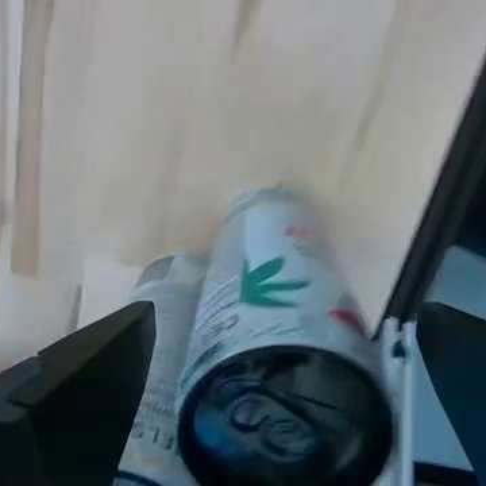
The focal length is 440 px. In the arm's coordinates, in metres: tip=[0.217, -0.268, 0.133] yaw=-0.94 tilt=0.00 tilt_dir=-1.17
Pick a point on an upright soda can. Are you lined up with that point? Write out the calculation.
Upright soda can: pixel (277, 392)
Going straight down, the gripper lands at: (293, 322)
Offset right in the picture ≈ -0.004 m
Offset up in the picture ≈ -0.013 m
Picture right, in the arm's axes = (cos(yaw), sin(yaw)) = (cos(-0.94), sin(-0.94)) = (0.590, -0.808)
Picture up, in the arm's axes = (-sin(yaw), cos(yaw)) = (0.808, 0.590)
Move = offset right × picture right + offset up × picture up = -0.004 × (0.590, -0.808) + (-0.013) × (0.808, 0.590) = (-0.013, -0.004) m
Goal = tip + move = (0.217, -0.268) + (-0.013, -0.004) = (0.204, -0.272) m
Length of the move = √((-0.013)² + (-0.004)²) = 0.014 m
Lined up (within 0.02 m)? 0.014 < 0.02, so yes
